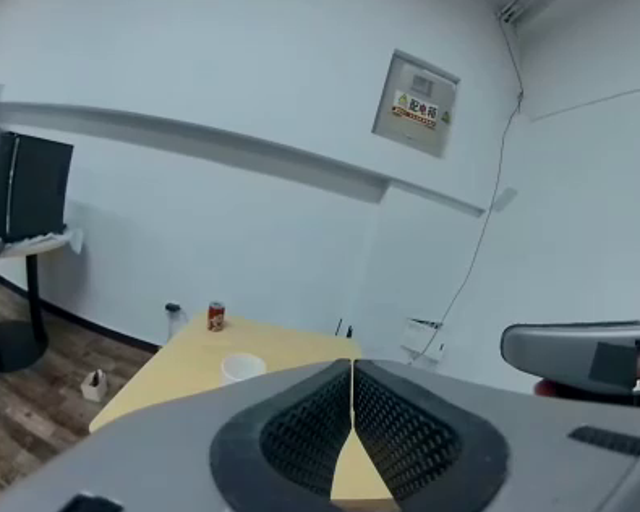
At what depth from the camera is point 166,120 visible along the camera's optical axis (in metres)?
1.13

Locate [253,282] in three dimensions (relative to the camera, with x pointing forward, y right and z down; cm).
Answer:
(142.1, -38.8, 15.7)

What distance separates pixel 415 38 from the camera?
1.08 metres

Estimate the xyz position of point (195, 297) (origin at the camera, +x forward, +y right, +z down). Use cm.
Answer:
(140.3, -74.6, 25.1)

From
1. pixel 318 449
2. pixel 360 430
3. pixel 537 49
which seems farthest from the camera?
pixel 537 49

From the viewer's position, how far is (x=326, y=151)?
1183 millimetres

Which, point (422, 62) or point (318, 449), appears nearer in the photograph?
point (318, 449)

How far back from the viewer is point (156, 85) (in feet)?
3.38

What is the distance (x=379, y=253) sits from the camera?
135.9 cm

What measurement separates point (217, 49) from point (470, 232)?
6.057 ft

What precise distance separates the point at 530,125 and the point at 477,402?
1.83 meters

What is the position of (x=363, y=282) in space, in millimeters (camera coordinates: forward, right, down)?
(1380, 248, 155)

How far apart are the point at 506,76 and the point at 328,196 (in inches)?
61.65

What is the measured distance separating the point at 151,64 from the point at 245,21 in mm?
570

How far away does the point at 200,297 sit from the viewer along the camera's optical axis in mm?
1406

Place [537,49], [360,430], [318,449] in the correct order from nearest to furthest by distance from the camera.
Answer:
[318,449], [360,430], [537,49]

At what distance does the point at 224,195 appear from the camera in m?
1.32

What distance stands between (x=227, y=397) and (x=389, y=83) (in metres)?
1.56

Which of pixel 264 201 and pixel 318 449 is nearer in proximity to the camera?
pixel 318 449

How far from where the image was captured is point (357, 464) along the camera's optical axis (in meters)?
0.41

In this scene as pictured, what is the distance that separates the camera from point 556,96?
87.6 centimetres

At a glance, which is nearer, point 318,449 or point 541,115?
point 318,449

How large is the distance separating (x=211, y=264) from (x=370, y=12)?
1.78 meters
